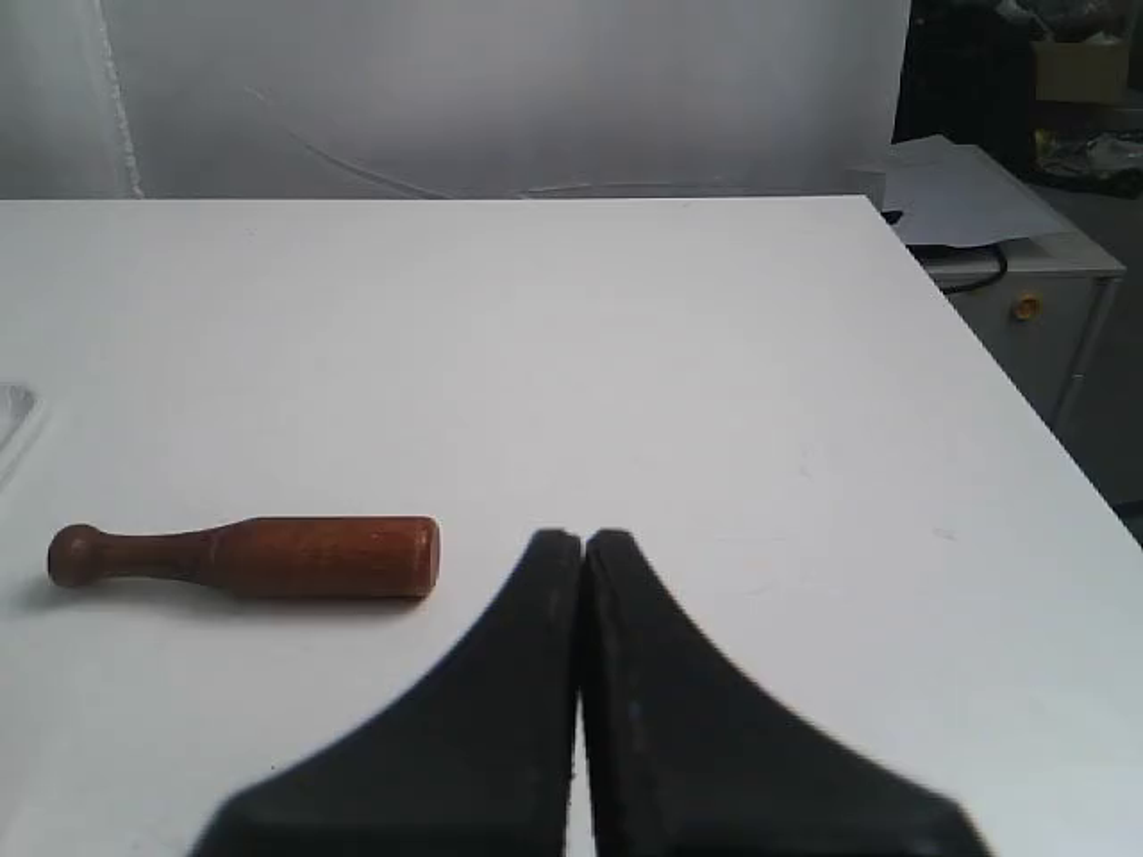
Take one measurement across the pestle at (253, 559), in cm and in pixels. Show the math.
Real size: about 14.9 cm
Edges: (47, 559), (438, 559)
Size in pixels = 438 - 47 = 391 px
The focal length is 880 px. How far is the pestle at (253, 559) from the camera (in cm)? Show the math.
Depth = focal length * real size / size in pixels = 880 * 14.9 / 391 = 33.5 cm
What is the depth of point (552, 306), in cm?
55.5
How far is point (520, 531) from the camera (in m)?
0.387
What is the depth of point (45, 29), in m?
0.701
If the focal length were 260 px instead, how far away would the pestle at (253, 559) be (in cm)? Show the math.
Depth = focal length * real size / size in pixels = 260 * 14.9 / 391 = 9.9 cm
